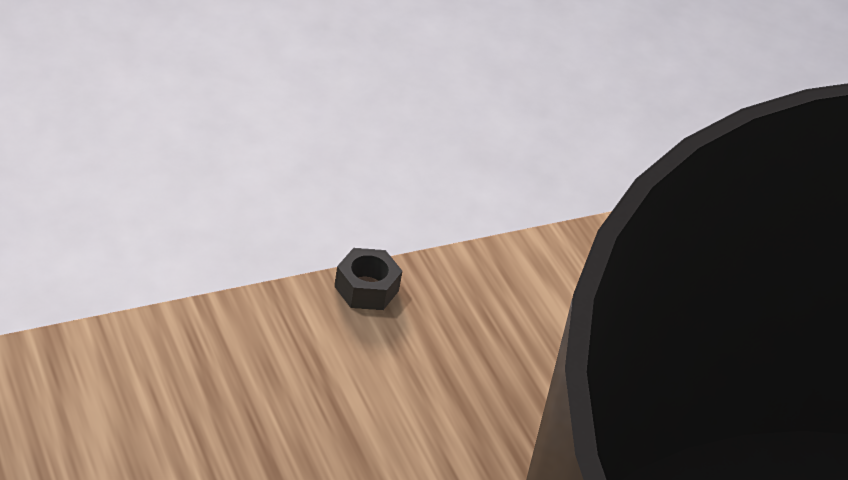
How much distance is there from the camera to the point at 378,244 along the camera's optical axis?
1.270m

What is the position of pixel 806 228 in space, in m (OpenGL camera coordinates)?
(0.071, 0.002, -0.284)

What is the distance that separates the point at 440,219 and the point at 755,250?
1023 mm

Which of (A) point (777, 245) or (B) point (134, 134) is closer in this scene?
(A) point (777, 245)

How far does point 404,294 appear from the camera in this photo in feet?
1.140

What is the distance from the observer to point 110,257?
3.987 feet

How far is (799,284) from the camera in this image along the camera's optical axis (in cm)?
29.5

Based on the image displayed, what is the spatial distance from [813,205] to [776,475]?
0.067 metres

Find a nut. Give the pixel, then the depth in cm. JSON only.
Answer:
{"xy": [371, 268], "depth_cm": 34.8}

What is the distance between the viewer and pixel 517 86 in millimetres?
1458

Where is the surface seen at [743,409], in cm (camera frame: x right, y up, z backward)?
(6.7, -3.5, -31.8)

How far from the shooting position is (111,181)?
128.0cm

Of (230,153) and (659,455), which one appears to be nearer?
(659,455)

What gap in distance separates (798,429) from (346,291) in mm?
103

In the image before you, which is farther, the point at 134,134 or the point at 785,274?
the point at 134,134

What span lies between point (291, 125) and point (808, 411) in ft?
3.516

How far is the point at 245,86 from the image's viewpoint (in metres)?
1.399

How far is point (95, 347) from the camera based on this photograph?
12.71 inches
